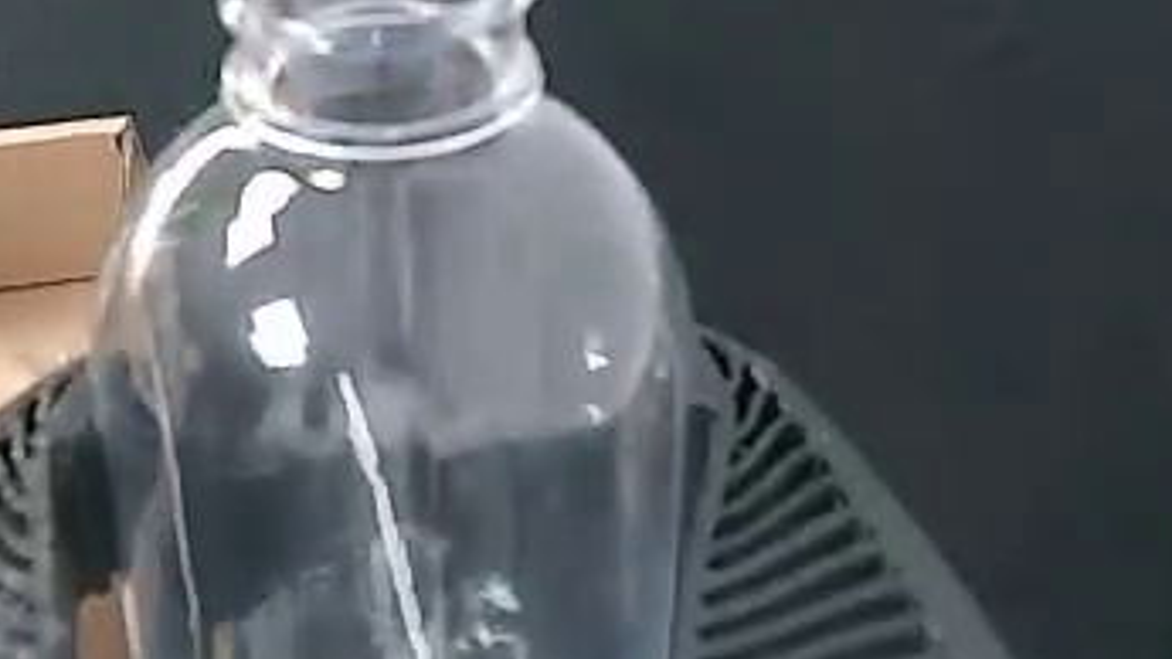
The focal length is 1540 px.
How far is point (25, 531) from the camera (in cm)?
10.3
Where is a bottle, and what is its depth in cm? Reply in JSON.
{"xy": [395, 351], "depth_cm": 10.2}
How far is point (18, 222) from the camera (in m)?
0.39
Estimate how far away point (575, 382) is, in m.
0.10
